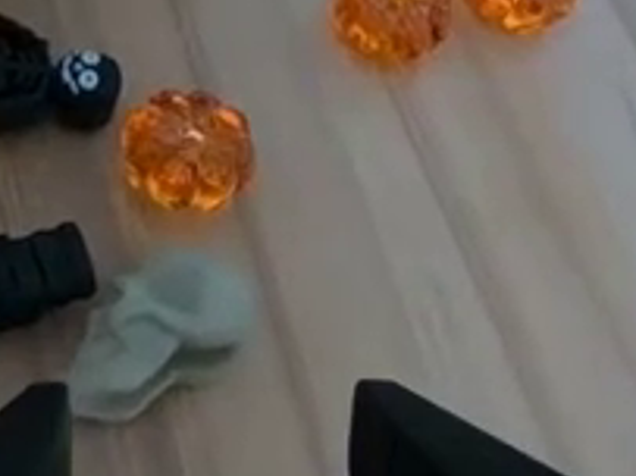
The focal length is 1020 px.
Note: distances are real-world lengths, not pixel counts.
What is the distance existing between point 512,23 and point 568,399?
77 millimetres

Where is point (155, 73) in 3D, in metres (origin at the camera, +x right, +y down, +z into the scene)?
(-0.031, -0.031, 0.190)

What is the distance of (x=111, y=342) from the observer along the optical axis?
14.9cm

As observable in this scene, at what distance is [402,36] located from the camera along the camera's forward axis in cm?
20.1

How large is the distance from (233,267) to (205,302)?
2.3 centimetres

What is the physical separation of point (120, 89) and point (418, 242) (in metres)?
0.061

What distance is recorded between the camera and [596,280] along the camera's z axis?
0.647 feet

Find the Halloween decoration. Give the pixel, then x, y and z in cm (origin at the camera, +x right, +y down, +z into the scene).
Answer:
(10, 280), at (-4.7, 0.6, 15.1)

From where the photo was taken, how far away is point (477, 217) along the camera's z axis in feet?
0.643

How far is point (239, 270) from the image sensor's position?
177 millimetres

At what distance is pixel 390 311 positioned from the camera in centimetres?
18.2

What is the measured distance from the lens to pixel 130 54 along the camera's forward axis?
0.190 m

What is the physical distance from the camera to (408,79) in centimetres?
20.6

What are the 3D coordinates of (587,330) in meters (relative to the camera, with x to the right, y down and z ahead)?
(0.046, 0.016, 0.192)

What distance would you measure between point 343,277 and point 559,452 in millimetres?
45
